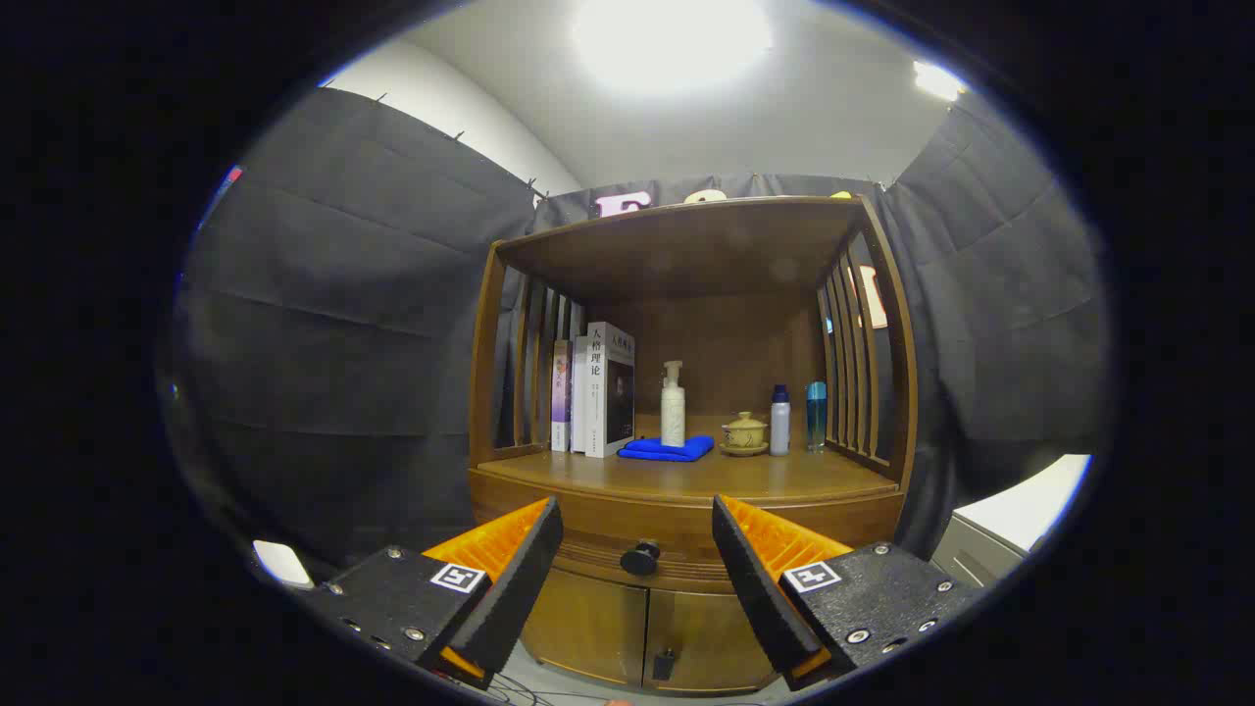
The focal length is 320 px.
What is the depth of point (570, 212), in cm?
127.9
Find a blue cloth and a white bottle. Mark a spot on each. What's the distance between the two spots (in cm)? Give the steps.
Blue cloth: pixel (647, 447), depth ≈ 53.7 cm
White bottle: pixel (673, 393), depth ≈ 57.9 cm
Gap across the image ≈ 11.4 cm
Depth gap = 57.9 − 53.7 = 4.2 cm
Distance = √(gap across the image² + depth gap²) = √(11.4² + 4.2²) = 12.1 cm
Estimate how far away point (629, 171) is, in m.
2.123
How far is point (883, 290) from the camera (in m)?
0.281
